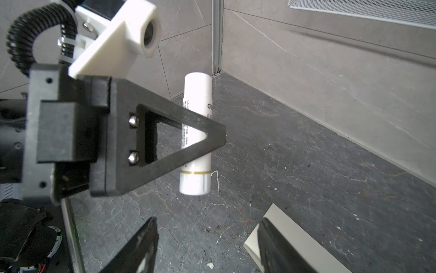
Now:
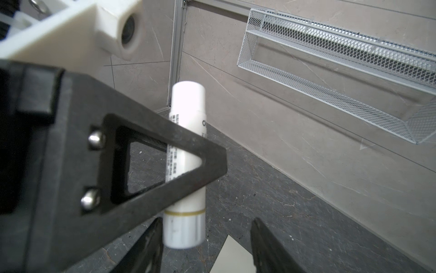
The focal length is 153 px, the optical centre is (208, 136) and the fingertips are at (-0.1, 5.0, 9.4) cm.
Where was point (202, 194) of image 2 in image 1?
[208, 159]
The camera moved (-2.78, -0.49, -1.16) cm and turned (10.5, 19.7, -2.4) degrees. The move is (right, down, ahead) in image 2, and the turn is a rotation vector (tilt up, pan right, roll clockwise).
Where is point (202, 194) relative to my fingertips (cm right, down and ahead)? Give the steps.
In image 1: (208, 159)
Lens distortion: small
Corrected for the turn = (208, 159) rotated by (-10.5, -19.7, 2.4) degrees = (150, 190)
Parallax in x = 150 − 202 = -52 px
Pixels from centre = 150 − 208 = -58 px
Depth = (focal length × move right − pixels from centre × move ahead) ÷ parallax = (153 × (-2.78) − (-58) × (-1.16)) ÷ (-52) = (-425.34 − 67.28) ÷ (-52) = -492.62 ÷ (-52) = 9.5 cm
Right of the camera ≈ -0.4 cm
Down from the camera ≈ 3.3 cm
Offset = (right, down, depth) − fingertips = (-0.4, 3.3, 9.5) − (-0.1, 5.0, 9.4) = (-0.3, -1.7, 0.1) cm
Between the fingers? maybe
